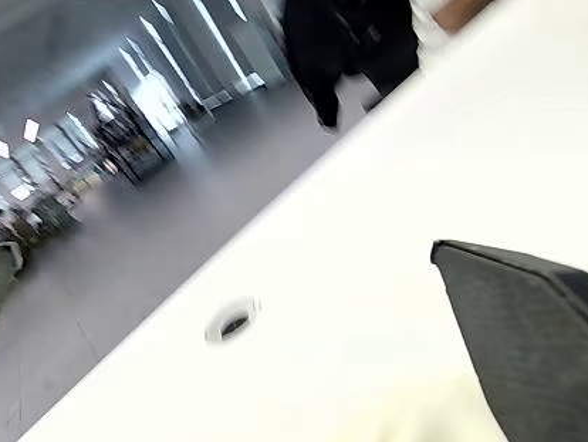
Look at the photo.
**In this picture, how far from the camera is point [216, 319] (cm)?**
45

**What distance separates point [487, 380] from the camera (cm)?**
8

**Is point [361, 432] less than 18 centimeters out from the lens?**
No

